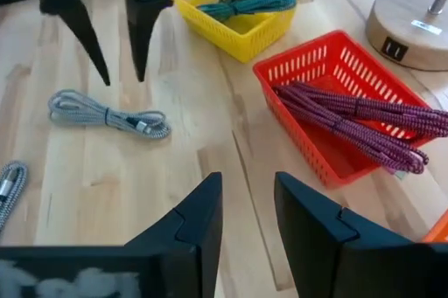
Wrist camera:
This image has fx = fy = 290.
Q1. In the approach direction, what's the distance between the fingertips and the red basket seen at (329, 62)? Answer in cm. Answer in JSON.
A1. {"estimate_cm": 24.3}

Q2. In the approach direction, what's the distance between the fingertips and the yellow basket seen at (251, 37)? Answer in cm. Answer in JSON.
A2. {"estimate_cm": 26.2}

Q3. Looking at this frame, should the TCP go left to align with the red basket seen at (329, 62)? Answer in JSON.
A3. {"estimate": false}

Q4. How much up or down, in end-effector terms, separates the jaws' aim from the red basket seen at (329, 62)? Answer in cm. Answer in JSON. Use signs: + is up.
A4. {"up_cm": 2.4}

